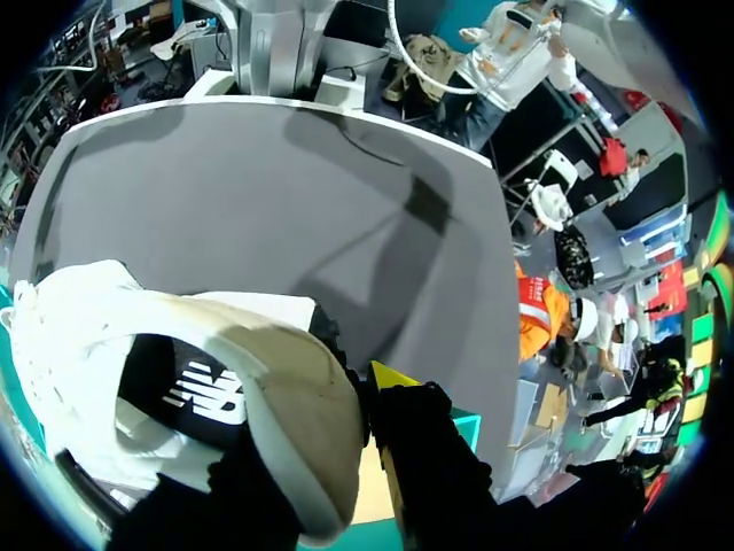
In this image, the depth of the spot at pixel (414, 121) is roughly 1.66 m.
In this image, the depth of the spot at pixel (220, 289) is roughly 0.35 m.
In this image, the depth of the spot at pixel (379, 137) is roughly 0.52 m.
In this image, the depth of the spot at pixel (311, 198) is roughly 0.43 m.
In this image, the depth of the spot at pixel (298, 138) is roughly 0.46 m.
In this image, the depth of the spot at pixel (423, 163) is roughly 0.54 m.
